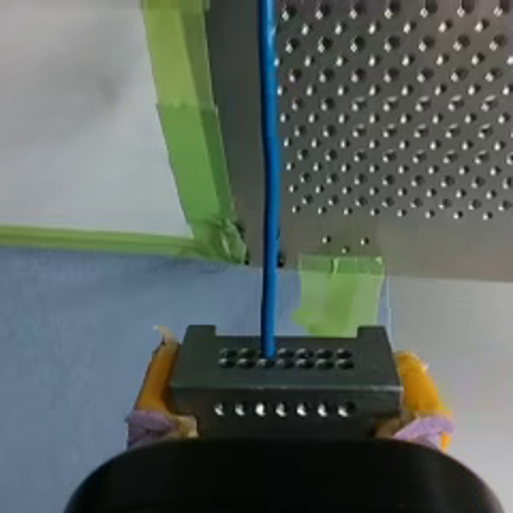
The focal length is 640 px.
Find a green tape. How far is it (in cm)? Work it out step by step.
Pixel: (340, 278)
Edge pixels: (301, 293), (378, 298)
Apparent span = sqrt((378 - 301)^2 + (298 - 293)^2) = 77 px
Actual span ≈ 6.7 cm
Depth = focal length * actual span / apparent span = 640 * 6.7 / 77 = 55.7 cm
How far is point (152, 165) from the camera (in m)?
0.49
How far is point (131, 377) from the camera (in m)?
0.70
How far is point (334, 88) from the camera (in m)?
0.41
